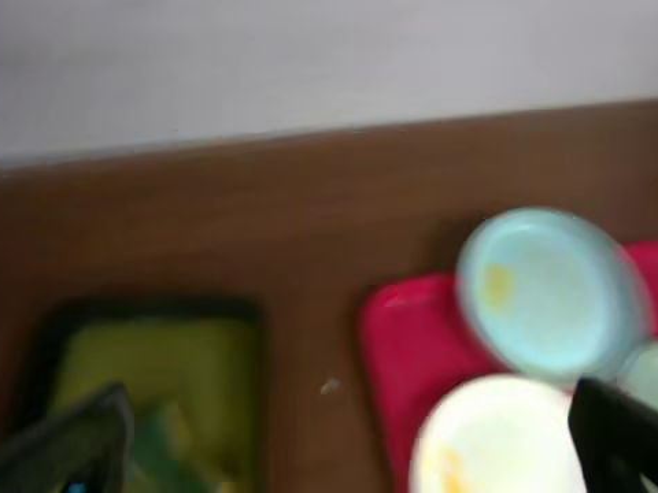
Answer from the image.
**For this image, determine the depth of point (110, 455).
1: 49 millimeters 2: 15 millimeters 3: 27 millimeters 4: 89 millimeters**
4

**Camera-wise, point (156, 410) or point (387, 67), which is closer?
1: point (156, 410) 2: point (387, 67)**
1

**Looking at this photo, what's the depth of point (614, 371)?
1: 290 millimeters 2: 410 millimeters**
2

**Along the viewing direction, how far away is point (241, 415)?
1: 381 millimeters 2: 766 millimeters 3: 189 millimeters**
1

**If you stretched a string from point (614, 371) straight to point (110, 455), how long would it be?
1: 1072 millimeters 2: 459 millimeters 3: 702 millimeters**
2

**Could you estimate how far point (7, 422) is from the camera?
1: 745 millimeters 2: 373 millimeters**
2

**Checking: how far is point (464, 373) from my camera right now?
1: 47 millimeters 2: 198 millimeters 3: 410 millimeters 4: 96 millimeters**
3

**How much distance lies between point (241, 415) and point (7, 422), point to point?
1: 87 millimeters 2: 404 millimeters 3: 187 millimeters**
3

